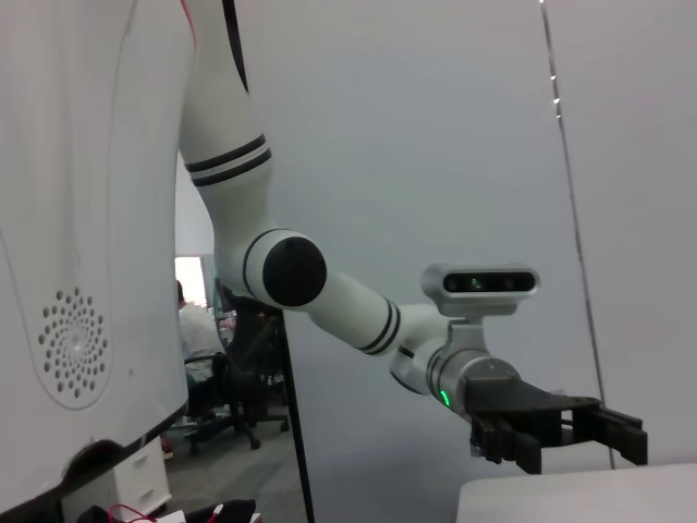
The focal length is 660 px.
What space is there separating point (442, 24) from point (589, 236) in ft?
1.07

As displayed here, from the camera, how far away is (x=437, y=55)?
853mm

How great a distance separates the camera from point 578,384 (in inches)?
33.43

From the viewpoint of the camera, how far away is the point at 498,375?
1.820 ft

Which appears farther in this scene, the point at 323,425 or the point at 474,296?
the point at 323,425

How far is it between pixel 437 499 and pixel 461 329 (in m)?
0.41

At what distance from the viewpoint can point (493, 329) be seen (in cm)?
86.8

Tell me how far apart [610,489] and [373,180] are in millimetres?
483

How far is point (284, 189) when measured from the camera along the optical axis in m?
0.92

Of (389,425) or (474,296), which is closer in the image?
(474,296)

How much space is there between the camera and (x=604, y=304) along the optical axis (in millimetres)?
830

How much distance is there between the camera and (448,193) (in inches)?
34.09

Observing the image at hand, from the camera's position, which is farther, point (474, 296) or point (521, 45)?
point (521, 45)

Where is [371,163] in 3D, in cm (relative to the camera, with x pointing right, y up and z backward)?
(2.2, 13.4, -88.8)

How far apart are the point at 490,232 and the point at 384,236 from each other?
0.460ft

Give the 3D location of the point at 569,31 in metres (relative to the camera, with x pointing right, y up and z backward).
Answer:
(0.258, 0.281, -0.807)

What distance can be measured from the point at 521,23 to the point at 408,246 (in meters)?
0.31

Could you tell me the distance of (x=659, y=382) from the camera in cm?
82.1

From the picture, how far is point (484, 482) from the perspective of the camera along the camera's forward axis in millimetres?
873

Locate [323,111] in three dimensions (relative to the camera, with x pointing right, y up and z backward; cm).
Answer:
(-4.3, 20.6, -89.8)

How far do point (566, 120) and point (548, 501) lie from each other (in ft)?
1.51
